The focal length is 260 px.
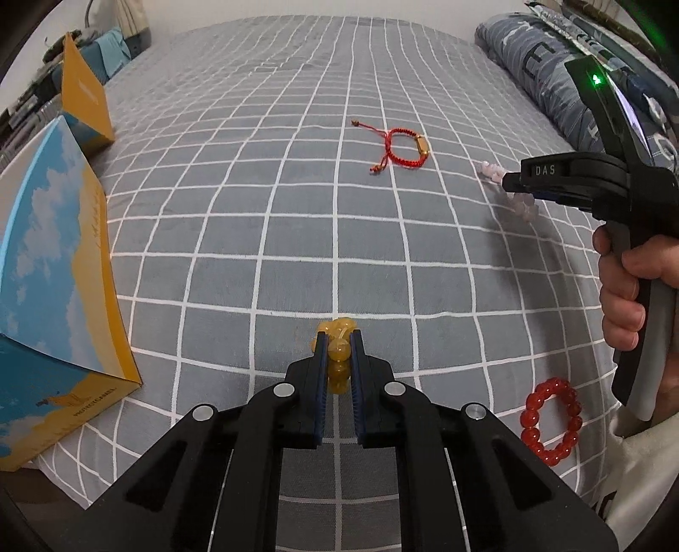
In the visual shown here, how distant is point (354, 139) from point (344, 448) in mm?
270

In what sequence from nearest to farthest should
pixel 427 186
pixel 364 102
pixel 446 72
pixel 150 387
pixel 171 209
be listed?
pixel 150 387
pixel 171 209
pixel 427 186
pixel 364 102
pixel 446 72

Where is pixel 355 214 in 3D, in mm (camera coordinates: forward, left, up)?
(191, -13, 48)

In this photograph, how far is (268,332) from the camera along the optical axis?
0.149 metres

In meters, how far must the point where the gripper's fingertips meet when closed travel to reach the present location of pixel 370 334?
0.029

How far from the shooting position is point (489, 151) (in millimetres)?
273

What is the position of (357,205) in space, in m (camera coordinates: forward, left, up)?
(0.196, -0.016, 0.057)

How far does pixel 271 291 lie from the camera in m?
0.160

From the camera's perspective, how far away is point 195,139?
0.241 meters

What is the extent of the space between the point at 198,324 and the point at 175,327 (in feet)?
0.062

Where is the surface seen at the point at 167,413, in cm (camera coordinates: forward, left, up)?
(11.9, 10.4, -8.2)

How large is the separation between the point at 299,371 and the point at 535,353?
17.6 centimetres

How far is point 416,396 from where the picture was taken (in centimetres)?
6.9

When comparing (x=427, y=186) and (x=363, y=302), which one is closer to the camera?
(x=363, y=302)

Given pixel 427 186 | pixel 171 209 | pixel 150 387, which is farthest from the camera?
pixel 427 186

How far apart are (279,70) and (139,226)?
1.385ft

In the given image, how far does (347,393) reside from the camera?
135mm

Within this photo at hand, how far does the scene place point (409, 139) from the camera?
25.8 centimetres

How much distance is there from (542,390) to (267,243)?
0.750 ft

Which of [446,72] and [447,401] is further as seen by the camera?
[446,72]

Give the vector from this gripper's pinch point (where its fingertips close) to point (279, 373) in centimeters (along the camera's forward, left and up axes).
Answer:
(0.8, 3.3, -1.9)

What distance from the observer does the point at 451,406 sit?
0.435ft

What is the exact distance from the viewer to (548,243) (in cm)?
20.1

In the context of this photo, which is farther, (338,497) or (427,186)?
(427,186)

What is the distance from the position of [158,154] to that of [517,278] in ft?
1.273

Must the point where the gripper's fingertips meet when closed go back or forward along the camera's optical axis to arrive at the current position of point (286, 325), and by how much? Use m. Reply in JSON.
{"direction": "forward", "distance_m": 0.021}

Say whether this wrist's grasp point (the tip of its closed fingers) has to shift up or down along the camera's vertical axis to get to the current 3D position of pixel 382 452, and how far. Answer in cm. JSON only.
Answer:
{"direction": "down", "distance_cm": 6.0}
